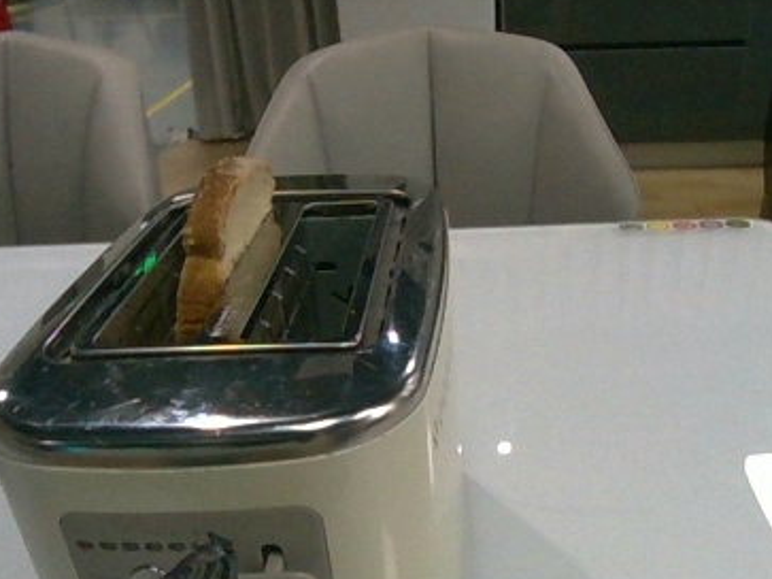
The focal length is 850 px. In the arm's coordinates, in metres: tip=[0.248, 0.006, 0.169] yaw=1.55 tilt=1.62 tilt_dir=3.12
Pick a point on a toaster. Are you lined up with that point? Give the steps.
Toaster: at (230, 477)
Going straight down, the gripper lands: below the picture
Error right in the picture ≈ -0.087 m
Error up in the picture ≈ 0.130 m
Picture right, in the arm's axes = (cos(yaw), sin(yaw)) = (cos(1.55), sin(1.55)) = (0.021, 1.000)
Picture up, in the arm's axes = (-sin(yaw), cos(yaw)) = (-1.000, 0.021)
Move = error right × picture right + error up × picture up = -0.087 × (0.021, 1.000) + 0.130 × (-1.000, 0.021) = (-0.132, -0.084) m
New position = tip + move = (0.248, 0.006) + (-0.132, -0.084) = (0.116, -0.078) m
Distance to move = √((-0.132)² + (-0.084)²) = 0.156 m
Lined up (within 0.02 m)? 0.156 ≥ 0.02, so no
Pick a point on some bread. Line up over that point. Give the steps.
Bread: at (226, 239)
Going straight down, the gripper lands: below the picture
Error right in the picture ≈ -0.112 m
Error up in the picture ≈ 0.241 m
Picture right, in the arm's axes = (cos(yaw), sin(yaw)) = (cos(1.55), sin(1.55)) = (0.021, 1.000)
Picture up, in the arm's axes = (-sin(yaw), cos(yaw)) = (-1.000, 0.021)
Move = error right × picture right + error up × picture up = -0.112 × (0.021, 1.000) + 0.241 × (-1.000, 0.021) = (-0.243, -0.107) m
New position = tip + move = (0.248, 0.006) + (-0.243, -0.107) = (0.005, -0.101) m
Distance to move = √((-0.243)² + (-0.107)²) = 0.266 m
Lined up to begin with (within 0.02 m)? 0.266 ≥ 0.02, so no
